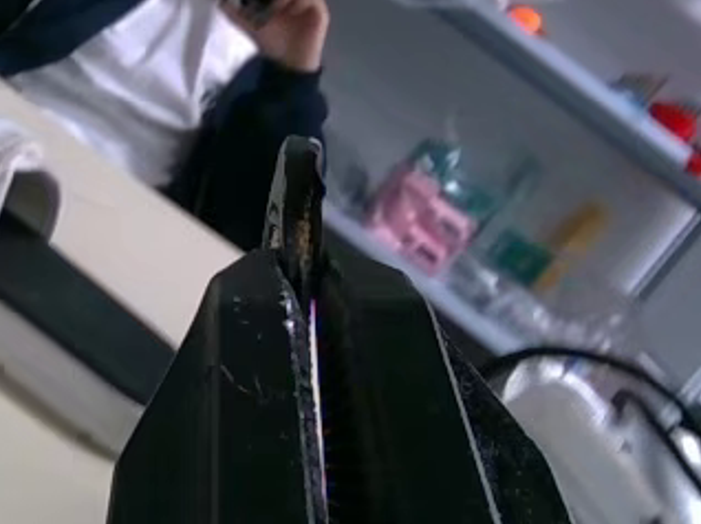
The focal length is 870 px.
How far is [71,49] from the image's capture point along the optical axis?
1.066 m

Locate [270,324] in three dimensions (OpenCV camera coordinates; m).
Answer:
(-0.007, 0.005, 0.075)

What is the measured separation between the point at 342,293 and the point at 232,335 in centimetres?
1.3

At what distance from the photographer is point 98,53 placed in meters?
1.085

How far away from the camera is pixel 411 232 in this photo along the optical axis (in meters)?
1.623

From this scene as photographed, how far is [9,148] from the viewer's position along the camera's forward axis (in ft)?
1.100

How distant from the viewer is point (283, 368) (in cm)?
7.0

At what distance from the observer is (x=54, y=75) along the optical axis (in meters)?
1.061

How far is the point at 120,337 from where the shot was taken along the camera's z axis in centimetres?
38.0

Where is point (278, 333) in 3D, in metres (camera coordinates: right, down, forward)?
(-0.006, 0.006, 0.074)

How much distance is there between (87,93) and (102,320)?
0.766 metres

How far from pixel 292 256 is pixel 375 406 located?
0.085 feet

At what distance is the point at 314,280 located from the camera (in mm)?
88

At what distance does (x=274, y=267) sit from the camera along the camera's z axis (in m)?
0.087

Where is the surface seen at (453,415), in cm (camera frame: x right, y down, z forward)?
(0.8, 1.1, 6.8)

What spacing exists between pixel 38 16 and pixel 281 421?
1.107 m
